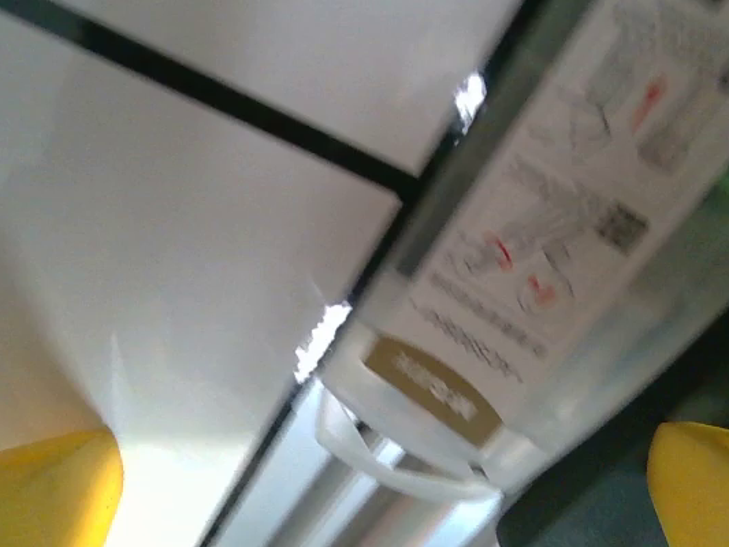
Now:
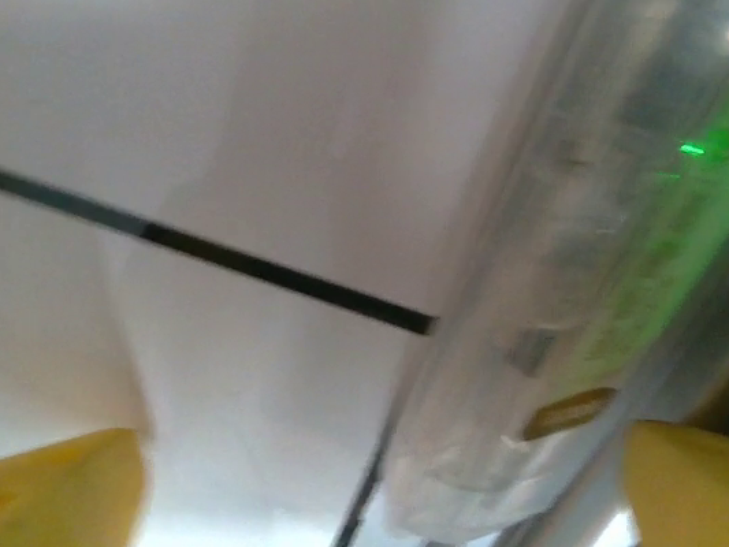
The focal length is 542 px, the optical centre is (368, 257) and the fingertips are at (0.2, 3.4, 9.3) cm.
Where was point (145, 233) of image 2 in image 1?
[80, 37]
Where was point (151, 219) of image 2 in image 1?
[85, 13]
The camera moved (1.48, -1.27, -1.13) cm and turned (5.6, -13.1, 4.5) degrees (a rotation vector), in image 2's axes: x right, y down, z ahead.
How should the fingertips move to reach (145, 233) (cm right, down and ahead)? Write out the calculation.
In image 1: (80, 37)
Lens distortion: small
Corrected for the turn = (80, 37) rotated by (-5.6, 13.1, -4.5) degrees = (218, 129)
Shift in y = 129 − 233 = -104 px
Pixels from centre = 129 − 257 = -128 px
Depth = (focal length × move down − pixels from centre × move ahead) / shift = (542 × (-1.27) − (-128) × (-1.13)) / (-104) = (-688.34 − 144.64) / (-104) = -832.98 / (-104) = 8.0 cm
Right of the camera = (x − centre x) × depth / focal length = (145 − 368) × 8.0 / 542 = -3.3 cm
Down from the camera = (y − centre y) × depth / focal length = (233 − 257) × 8.0 / 542 = -0.4 cm
From the fingertips = (right, down, depth) − fingertips = (-3.3, -0.4, 8.0) − (0.2, 3.4, 9.3) = (-3.5, -3.8, -1.3) cm
Between the fingers? no
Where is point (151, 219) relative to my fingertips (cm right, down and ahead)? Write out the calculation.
In image 1: (85, 13)
Lens distortion: small
Corrected for the turn = (85, 13) rotated by (-5.6, 13.1, -4.5) degrees = (221, 107)
Shift in y = 107 − 219 = -112 px
Pixels from centre = 107 − 257 = -150 px
Depth = (focal length × move down − pixels from centre × move ahead) / shift = (542 × (-1.27) − (-150) × (-1.13)) / (-112) = (-688.34 − 169.5) / (-112) = -857.84 / (-112) = 7.7 cm
Right of the camera = (x − centre x) × depth / focal length = (151 − 368) × 7.7 / 542 = -3.1 cm
Down from the camera = (y − centre y) × depth / focal length = (219 − 257) × 7.7 / 542 = -0.5 cm
From the fingertips = (right, down, depth) − fingertips = (-3.1, -0.5, 7.7) − (0.2, 3.4, 9.3) = (-3.3, -3.9, -1.6) cm
Between the fingers? no
